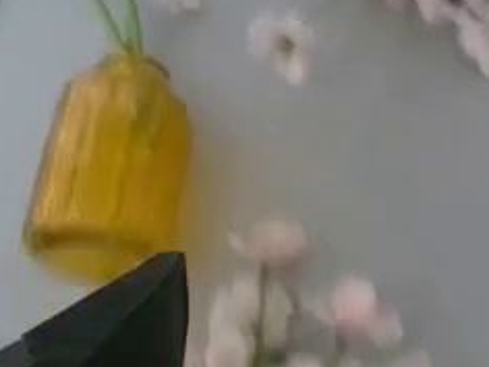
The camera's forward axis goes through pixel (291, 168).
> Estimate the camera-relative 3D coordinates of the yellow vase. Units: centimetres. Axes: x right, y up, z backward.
(-7.1, -1.7, -25.4)
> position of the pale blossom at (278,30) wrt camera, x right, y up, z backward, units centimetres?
(-0.5, 5.8, -28.4)
